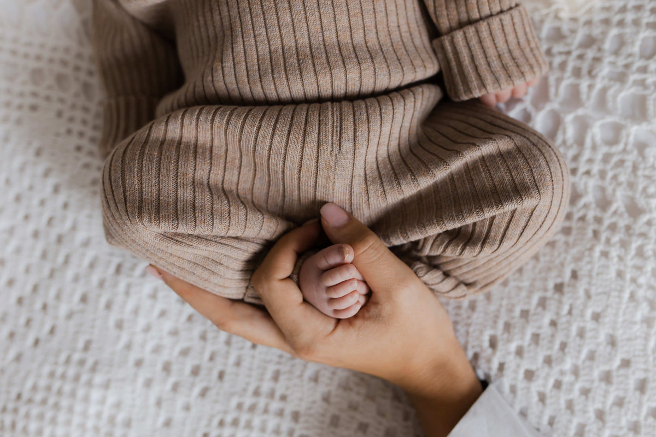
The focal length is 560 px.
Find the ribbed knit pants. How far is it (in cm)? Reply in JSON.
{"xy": [348, 161], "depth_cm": 33.0}
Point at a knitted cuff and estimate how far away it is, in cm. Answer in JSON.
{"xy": [491, 55], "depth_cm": 35.2}
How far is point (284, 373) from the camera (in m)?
0.407
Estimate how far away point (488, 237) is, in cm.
33.0
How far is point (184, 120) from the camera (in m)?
0.332
